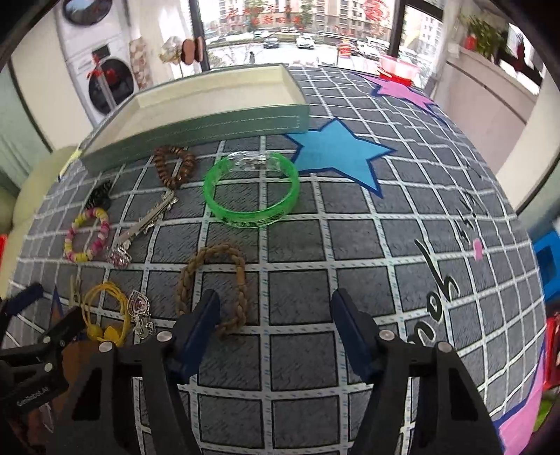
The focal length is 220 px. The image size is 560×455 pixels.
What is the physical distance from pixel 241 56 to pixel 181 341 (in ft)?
7.315

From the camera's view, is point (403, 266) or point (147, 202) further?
point (147, 202)

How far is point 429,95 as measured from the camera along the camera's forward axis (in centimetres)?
123.8

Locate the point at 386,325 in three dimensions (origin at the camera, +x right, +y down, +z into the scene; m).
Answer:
(0.070, 0.054, 0.113)

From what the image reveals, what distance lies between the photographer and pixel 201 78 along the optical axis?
288 mm

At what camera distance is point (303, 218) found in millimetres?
155

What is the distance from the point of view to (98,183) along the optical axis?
194mm

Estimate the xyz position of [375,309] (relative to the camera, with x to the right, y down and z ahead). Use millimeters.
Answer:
(63, 44, 119)

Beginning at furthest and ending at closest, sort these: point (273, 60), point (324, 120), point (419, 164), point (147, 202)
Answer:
point (273, 60) > point (324, 120) > point (419, 164) > point (147, 202)

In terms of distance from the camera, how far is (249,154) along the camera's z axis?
0.176 meters

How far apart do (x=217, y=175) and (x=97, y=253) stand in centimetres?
13.1

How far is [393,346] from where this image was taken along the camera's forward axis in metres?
0.064

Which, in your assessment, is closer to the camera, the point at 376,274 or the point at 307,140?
the point at 376,274

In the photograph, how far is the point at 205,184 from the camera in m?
0.159

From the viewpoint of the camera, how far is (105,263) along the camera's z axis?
13.9 centimetres

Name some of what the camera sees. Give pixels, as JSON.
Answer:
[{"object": "braided bracelet", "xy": [214, 280]}]

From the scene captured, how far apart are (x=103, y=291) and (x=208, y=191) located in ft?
0.390

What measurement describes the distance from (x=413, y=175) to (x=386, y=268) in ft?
0.387
